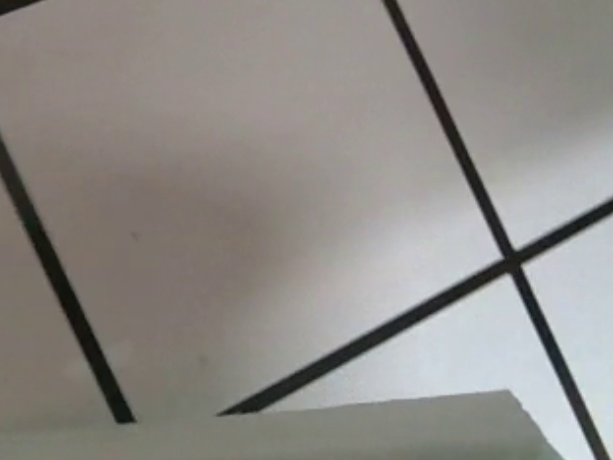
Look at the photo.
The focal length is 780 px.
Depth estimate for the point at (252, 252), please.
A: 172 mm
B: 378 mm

A

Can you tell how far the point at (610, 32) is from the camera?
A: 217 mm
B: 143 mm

A

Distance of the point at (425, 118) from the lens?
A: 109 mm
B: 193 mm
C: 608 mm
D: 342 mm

B

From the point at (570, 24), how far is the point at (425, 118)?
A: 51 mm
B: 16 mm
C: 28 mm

A

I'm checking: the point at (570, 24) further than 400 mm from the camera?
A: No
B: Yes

A

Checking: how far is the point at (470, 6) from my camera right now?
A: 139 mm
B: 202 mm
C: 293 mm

B

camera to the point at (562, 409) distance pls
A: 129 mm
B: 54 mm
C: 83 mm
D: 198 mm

D

